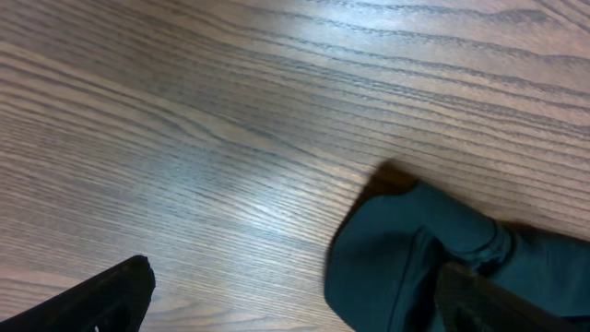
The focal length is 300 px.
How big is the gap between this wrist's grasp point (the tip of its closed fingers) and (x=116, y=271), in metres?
0.050

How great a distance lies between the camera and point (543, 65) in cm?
17.8

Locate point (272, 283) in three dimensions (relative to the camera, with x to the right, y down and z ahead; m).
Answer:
(-0.020, 0.095, 0.244)

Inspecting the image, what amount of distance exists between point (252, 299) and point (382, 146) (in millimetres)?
165

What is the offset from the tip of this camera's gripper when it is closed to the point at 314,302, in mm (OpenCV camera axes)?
(17, 84, 163)

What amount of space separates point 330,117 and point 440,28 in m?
0.077

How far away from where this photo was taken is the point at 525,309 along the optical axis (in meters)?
0.064

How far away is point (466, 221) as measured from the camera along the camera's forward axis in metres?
0.178

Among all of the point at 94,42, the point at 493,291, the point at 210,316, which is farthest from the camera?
the point at 210,316

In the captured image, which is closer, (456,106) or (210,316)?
(456,106)

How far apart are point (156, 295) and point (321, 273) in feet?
0.442

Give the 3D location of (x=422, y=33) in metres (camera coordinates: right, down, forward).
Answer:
(0.070, -0.074, 0.165)

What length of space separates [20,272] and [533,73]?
14.76 inches

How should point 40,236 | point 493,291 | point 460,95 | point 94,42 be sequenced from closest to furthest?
point 493,291 → point 94,42 → point 460,95 → point 40,236

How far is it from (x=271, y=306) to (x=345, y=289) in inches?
2.80

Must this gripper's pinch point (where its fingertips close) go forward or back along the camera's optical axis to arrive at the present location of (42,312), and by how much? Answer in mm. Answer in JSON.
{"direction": "back", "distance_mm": 36}

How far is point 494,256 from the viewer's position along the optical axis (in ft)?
0.598

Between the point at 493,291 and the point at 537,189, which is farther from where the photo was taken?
the point at 537,189

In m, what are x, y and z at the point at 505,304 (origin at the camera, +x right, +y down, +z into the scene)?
(0.047, 0.031, 0.067)

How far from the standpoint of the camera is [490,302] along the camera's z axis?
0.232ft

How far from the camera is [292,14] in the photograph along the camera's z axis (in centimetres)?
15.6

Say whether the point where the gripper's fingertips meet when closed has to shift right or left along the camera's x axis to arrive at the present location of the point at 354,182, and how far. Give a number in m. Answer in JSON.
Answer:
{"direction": "right", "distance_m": 0.041}

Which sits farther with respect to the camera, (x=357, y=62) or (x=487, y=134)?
(x=487, y=134)

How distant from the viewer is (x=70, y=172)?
0.186 meters

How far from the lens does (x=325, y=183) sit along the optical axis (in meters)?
0.204

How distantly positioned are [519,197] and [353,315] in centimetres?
15.4

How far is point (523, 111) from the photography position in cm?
19.1
